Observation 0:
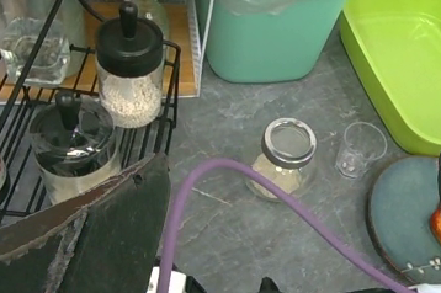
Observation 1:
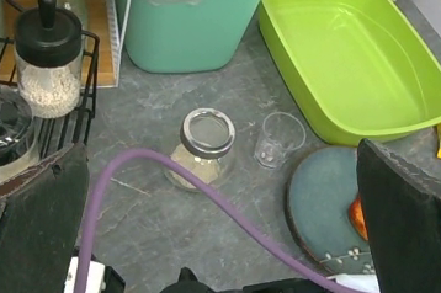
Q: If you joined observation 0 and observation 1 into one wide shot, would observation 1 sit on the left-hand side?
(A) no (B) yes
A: A
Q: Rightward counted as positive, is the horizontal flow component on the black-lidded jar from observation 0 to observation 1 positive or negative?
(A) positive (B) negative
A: B
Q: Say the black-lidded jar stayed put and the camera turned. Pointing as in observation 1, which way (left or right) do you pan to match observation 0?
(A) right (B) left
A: B
